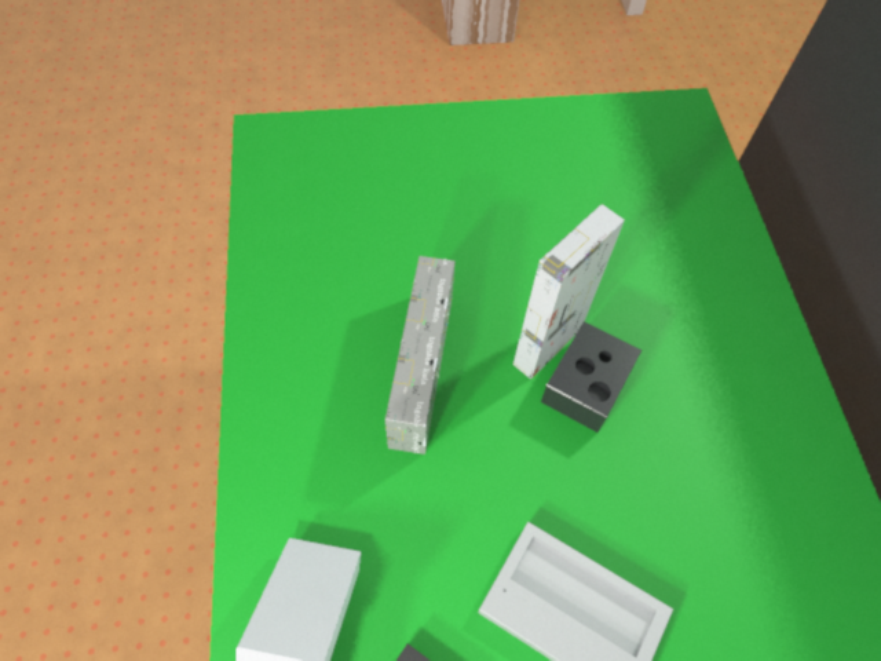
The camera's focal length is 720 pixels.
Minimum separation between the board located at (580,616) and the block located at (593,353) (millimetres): 143 mm
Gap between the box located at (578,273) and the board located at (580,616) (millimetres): 182 mm
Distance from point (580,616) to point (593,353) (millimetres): 293 mm
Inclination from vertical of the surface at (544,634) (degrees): 90 deg
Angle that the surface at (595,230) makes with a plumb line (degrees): 90 deg
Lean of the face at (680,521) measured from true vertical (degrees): 90 deg
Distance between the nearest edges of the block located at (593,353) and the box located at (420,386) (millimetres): 128 mm
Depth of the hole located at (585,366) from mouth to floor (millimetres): 14 mm
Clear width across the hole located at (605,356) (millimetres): 16 mm
